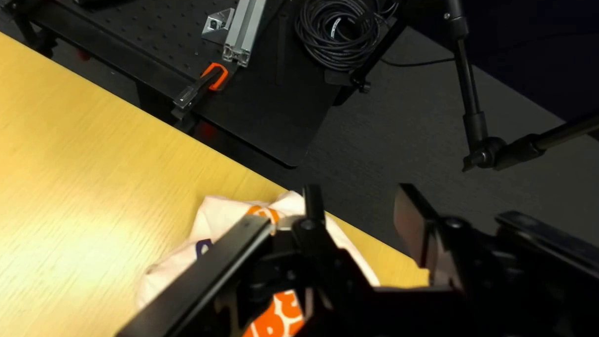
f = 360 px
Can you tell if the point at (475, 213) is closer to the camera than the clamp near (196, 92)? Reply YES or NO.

NO

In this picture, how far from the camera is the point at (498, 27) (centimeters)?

154.0 centimeters

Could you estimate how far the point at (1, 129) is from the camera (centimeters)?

45.2 centimeters

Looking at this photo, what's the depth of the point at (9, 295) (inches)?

15.7 inches

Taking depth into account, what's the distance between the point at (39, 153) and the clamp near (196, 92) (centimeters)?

20.9 centimeters

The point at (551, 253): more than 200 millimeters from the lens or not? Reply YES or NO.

NO

